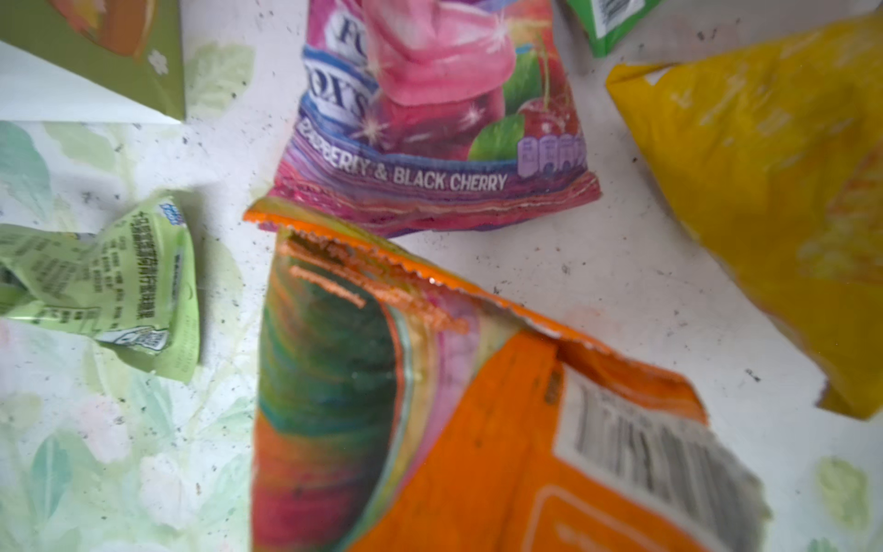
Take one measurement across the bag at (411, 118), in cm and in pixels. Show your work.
Actual span ≈ 9.2 cm
Edge pixels: (298, 118), (577, 118)
Span in the image = 577 − 298 = 279 px
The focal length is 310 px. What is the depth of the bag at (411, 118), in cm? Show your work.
Distance from the camera = focal length × actual span ÷ span in the image = 310 × 9.2 ÷ 279 = 10.2 cm
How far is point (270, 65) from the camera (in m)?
0.148
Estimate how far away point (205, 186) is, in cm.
15.7
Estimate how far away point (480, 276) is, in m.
0.152
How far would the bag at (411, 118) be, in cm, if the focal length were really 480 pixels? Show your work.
Distance from the camera = focal length × actual span ÷ span in the image = 480 × 9.2 ÷ 279 = 15.8 cm
